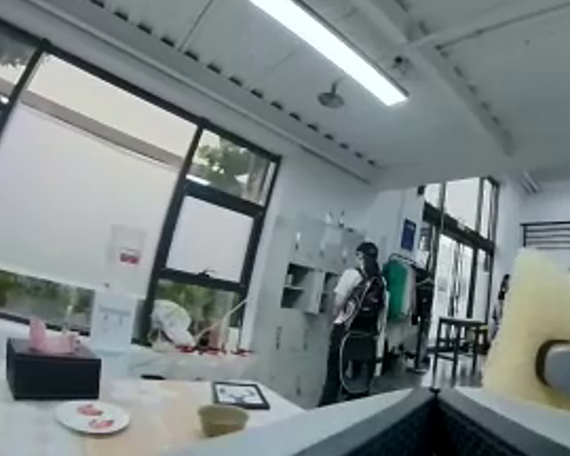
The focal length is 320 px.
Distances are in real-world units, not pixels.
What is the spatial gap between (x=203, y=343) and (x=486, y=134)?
3.33 metres

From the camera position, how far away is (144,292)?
321.8 cm

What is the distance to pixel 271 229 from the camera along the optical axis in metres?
3.63

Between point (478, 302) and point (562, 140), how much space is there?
325.7 cm

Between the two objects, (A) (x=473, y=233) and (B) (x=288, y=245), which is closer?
(B) (x=288, y=245)

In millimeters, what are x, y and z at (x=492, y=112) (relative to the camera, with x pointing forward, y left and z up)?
(2317, -1751, 1078)

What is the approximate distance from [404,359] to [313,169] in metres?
2.85

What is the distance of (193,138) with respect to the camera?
3493 mm

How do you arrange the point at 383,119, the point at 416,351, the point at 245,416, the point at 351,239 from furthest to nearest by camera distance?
the point at 416,351 → the point at 351,239 → the point at 383,119 → the point at 245,416

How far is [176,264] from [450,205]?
151.42 inches

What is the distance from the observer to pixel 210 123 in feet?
11.67

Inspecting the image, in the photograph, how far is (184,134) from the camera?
3.48 m

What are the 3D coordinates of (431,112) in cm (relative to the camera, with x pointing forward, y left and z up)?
(269.0, -129.9, 111.9)

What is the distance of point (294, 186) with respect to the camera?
3.77 m

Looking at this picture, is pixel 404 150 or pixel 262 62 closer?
pixel 262 62

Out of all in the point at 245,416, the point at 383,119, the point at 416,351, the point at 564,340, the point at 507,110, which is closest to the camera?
the point at 564,340

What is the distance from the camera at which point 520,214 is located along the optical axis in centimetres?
482.8

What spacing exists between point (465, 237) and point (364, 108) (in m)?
2.98

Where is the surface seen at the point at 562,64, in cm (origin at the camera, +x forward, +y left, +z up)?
(149.8, -180.6, 123.0)

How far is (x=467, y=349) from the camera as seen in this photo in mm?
4312

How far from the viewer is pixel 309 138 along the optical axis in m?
3.72

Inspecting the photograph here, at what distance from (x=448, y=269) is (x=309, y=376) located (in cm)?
289.1

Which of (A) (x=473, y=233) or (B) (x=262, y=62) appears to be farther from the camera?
(A) (x=473, y=233)
